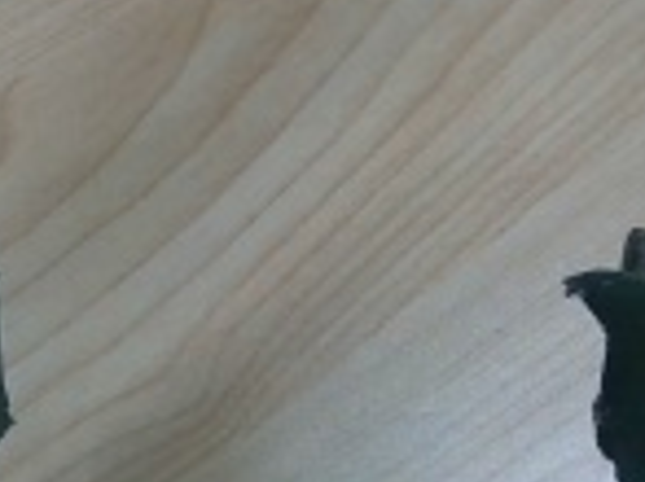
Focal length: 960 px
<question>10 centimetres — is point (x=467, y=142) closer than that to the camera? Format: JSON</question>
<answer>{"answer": false}</answer>
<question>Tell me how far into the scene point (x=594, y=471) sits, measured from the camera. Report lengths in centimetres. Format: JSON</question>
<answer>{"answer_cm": 19}</answer>
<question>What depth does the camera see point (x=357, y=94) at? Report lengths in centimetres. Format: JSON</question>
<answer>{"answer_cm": 21}</answer>
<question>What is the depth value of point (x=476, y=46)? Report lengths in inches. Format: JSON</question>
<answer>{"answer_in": 9}</answer>
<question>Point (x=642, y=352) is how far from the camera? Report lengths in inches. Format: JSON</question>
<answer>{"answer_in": 4}</answer>
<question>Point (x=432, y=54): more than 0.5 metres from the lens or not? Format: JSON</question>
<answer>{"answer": false}</answer>
